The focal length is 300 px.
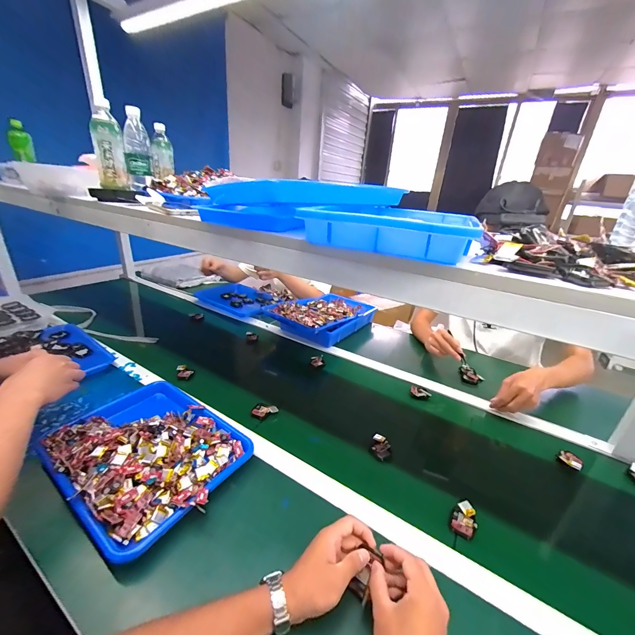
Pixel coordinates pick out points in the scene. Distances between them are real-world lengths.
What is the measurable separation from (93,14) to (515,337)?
1845 millimetres

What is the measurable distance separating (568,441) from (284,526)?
2.149ft

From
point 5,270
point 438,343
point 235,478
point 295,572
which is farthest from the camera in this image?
point 5,270

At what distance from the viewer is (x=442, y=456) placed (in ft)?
4.017

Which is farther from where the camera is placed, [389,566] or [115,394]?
[115,394]

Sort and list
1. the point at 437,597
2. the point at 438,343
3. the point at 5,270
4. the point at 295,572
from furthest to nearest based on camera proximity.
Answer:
the point at 5,270, the point at 438,343, the point at 295,572, the point at 437,597

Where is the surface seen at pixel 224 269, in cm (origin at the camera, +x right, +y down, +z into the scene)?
(-39.2, -20.3, 125.5)

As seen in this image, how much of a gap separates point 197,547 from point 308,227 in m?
0.491

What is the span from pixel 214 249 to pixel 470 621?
2.100 ft

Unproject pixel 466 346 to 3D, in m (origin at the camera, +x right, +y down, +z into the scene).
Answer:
(0.521, 0.103, 1.040)

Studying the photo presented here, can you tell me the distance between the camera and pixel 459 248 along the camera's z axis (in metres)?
0.324

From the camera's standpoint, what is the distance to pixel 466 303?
0.371 meters

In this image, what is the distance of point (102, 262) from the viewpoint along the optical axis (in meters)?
1.986

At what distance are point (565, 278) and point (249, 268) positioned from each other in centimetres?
124.5

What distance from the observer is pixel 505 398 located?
0.707m

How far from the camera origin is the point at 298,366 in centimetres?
118.9

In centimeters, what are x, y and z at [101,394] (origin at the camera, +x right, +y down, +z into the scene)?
(-50.4, 18.0, 69.2)

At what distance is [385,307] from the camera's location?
2490mm

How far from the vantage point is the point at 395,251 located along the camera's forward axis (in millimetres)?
356

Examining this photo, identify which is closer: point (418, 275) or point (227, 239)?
point (418, 275)

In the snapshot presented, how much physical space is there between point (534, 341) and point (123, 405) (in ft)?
3.908

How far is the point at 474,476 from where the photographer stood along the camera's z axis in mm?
1133

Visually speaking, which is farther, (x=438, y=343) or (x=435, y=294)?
(x=438, y=343)
